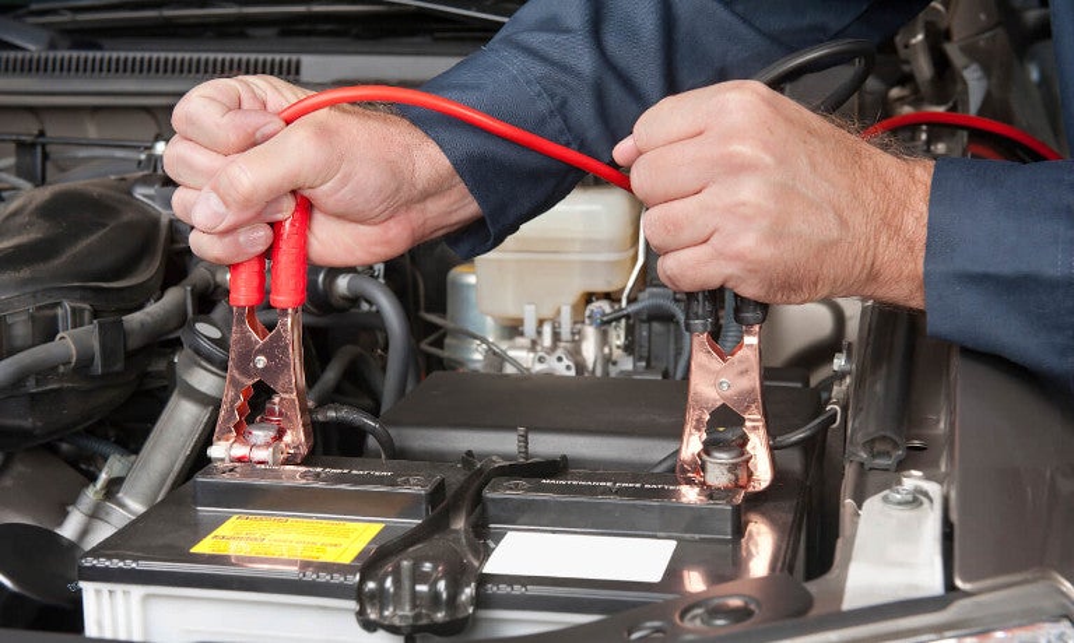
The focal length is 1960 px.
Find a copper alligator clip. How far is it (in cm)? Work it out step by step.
Position in the image: (267, 355)
Edges: (256, 461), (298, 196)
Apparent span = sqrt((298 - 256)^2 + (461 - 196)^2) = 268 px
True span: about 10.5 cm
Depth = focal length * true span / apparent span = 1960 * 10.5 / 268 = 76.8 cm
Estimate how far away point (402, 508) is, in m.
0.704
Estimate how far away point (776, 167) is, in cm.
73.8
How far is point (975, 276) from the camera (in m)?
0.739
